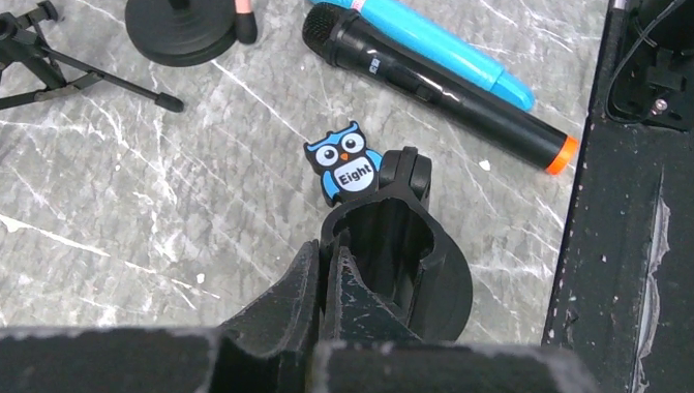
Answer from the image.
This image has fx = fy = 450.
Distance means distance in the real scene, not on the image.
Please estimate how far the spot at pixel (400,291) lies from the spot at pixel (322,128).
~9.4 inches

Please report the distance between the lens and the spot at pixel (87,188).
~14.4 inches

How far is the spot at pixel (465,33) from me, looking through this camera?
~16.4 inches

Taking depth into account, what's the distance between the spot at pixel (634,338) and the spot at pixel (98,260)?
~16.0 inches

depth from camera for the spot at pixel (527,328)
~12.8 inches

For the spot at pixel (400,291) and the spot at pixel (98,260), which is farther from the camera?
the spot at pixel (98,260)

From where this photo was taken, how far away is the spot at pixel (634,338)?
~12.6 inches

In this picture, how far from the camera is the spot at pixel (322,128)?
~15.1 inches

